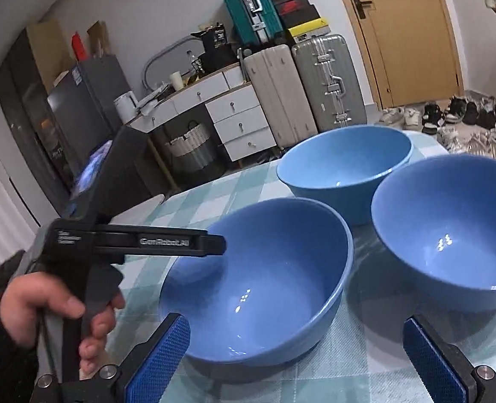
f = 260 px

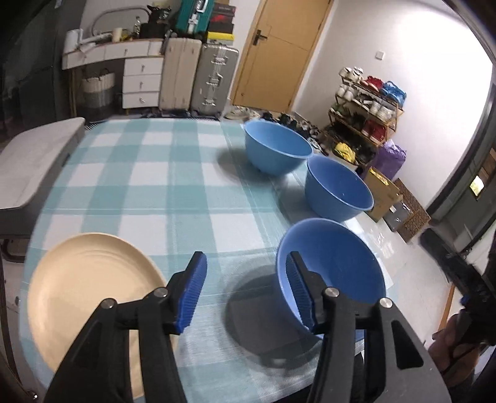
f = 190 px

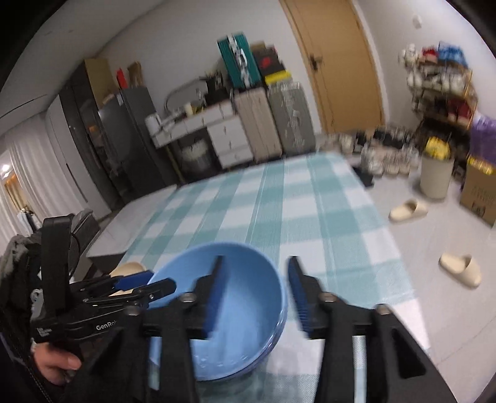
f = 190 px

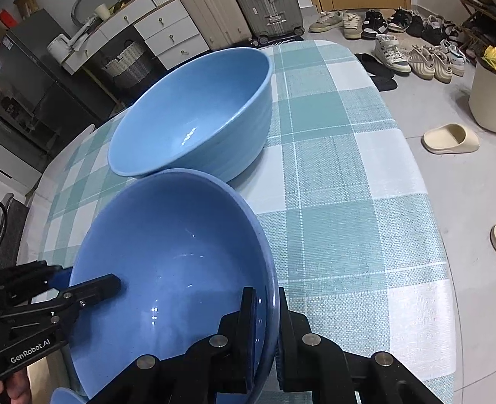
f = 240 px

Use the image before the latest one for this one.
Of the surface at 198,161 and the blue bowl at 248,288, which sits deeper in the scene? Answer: surface at 198,161
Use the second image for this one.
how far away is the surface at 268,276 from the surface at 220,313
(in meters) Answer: 0.090
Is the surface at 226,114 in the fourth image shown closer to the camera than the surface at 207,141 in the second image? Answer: yes
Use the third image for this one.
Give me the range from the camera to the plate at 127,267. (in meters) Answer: 0.362
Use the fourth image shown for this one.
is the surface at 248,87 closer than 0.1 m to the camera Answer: no
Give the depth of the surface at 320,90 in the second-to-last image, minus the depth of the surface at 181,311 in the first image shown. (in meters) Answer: 1.563
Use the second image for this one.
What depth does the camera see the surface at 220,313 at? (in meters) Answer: 0.206
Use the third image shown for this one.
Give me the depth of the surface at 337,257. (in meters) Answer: 0.277
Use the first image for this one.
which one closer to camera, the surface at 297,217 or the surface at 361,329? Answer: surface at 361,329
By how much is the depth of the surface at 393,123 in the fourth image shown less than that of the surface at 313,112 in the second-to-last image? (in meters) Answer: 1.757
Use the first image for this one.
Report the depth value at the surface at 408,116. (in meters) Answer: 1.415
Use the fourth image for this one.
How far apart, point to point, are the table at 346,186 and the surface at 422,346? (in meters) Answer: 0.140
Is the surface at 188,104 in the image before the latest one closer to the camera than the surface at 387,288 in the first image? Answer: no
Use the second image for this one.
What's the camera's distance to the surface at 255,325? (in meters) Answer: 0.206
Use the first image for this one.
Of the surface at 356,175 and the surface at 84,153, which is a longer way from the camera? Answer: surface at 84,153
